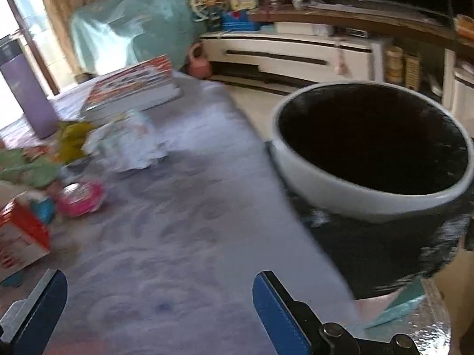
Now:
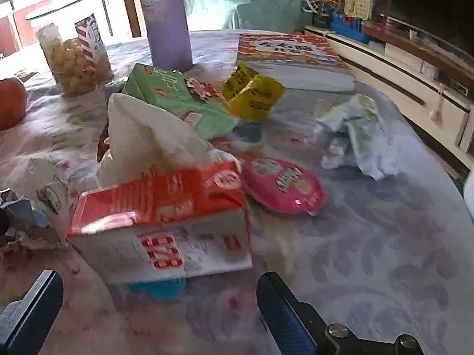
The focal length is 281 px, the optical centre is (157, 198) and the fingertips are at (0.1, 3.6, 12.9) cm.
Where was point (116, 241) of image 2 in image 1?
out of view
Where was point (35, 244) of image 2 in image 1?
out of view
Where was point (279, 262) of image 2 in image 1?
[74, 248]
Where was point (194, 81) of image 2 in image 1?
[29, 148]
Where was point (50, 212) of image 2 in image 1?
out of view
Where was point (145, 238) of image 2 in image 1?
out of view
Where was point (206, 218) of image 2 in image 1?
out of view
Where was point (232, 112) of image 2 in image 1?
[56, 159]
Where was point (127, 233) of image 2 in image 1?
out of view
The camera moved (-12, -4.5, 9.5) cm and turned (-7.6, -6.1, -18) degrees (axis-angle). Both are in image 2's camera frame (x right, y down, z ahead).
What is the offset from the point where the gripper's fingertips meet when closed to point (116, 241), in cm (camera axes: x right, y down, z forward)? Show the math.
Match in image 1: out of view, so can't triangulate
Estimated depth ≈ 12.6 cm
Right of the camera = (x - centre x) * depth / focal length = (116 - 157) * 12.6 / 281 = -1.8 cm
Down from the camera = (y - centre y) * depth / focal length = (241 - 198) * 12.6 / 281 = 1.9 cm
Offset = (right, down, depth) - fingertips = (-1.8, 1.9, 12.6) - (0.1, 3.6, 12.9) = (-1.9, -1.7, -0.3) cm
Between the fingers? maybe
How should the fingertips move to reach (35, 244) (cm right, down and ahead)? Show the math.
Match in image 1: out of view, so can't triangulate
Estimated depth ≈ 17.9 cm
Right of the camera ≈ -8.4 cm
Down from the camera ≈ 3.2 cm
Offset = (right, down, depth) - fingertips = (-8.4, 3.2, 17.9) - (0.1, 3.6, 12.9) = (-8.5, -0.4, 5.0) cm
Between the fingers? no
